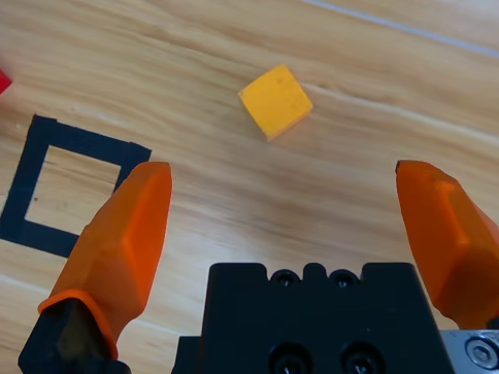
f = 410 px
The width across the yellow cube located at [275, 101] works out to 4.1 cm.
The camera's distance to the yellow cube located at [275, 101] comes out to 28.6 cm.
